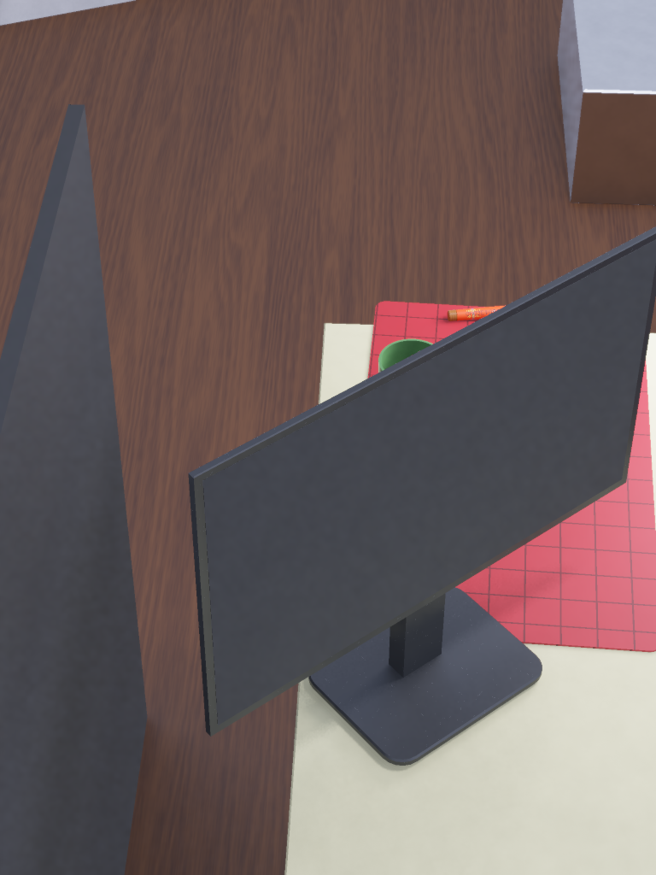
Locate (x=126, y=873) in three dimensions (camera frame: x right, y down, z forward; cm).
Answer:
(-31.3, 67.8, 285.8)

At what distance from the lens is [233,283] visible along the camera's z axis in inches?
155.04

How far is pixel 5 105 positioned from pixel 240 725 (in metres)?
1.981

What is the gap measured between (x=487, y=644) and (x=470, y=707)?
0.092 meters

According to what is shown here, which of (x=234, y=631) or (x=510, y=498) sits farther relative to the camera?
(x=510, y=498)

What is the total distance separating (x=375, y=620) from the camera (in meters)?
1.880

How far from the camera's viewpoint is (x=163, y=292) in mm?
3914

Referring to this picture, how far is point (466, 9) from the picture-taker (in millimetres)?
4776

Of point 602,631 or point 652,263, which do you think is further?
point 602,631

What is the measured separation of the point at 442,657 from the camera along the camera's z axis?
6.647 feet

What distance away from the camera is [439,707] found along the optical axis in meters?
1.975

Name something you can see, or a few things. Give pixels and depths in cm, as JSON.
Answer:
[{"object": "monitor", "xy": [418, 512], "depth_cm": 181.8}]

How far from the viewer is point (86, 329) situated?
7.652ft

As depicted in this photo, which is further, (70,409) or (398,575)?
(70,409)

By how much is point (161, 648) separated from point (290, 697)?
0.251 metres

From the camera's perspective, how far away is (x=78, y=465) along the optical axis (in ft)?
7.548

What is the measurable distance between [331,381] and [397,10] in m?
2.611

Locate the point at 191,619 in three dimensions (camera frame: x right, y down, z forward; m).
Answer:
(-0.240, 0.322, 3.240)
